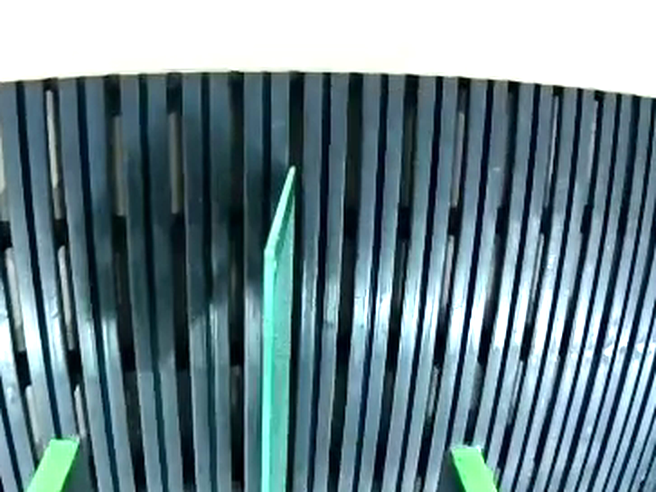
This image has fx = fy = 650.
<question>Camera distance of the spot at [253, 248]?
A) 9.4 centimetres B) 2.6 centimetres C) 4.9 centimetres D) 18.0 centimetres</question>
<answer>D</answer>
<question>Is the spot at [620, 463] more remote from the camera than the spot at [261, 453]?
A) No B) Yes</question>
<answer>B</answer>
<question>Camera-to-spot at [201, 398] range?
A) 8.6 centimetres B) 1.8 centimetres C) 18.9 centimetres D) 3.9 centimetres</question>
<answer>C</answer>
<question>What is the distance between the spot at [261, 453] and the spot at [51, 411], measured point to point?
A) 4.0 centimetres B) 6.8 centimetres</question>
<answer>B</answer>
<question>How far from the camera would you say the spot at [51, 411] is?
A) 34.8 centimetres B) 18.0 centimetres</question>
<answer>B</answer>
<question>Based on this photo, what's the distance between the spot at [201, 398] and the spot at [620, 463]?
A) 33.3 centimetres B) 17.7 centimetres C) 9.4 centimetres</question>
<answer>B</answer>
